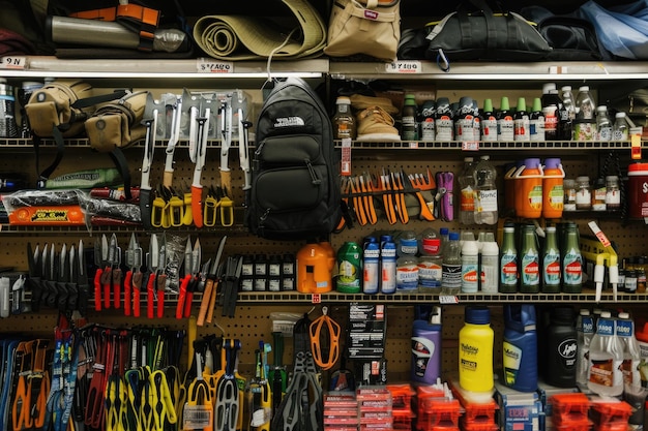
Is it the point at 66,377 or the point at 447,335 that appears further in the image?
the point at 447,335

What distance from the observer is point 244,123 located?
2.10 m

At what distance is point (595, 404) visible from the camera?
6.91ft

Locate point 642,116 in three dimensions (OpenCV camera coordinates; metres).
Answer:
(1.68, -0.52, 2.30)

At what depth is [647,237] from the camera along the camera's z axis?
260 centimetres

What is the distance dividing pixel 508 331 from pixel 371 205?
3.23 feet

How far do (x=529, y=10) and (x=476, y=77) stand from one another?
2.01 feet

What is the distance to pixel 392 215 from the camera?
2.38 m

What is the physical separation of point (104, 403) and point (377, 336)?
4.60ft

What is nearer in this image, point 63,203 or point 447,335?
point 63,203

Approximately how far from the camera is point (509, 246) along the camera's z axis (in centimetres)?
224

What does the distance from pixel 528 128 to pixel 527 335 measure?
41.4 inches

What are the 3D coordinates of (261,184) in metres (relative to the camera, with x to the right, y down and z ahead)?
(-0.29, -0.14, 1.99)

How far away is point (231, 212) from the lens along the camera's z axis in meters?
2.18

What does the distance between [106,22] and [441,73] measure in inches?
65.5

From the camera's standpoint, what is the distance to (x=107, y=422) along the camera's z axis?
2.10 metres

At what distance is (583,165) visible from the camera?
8.51 feet

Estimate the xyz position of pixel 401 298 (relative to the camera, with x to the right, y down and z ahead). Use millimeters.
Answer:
(384, 412, 2174)

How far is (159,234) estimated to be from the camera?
7.70 feet

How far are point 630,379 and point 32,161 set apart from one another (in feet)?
11.4
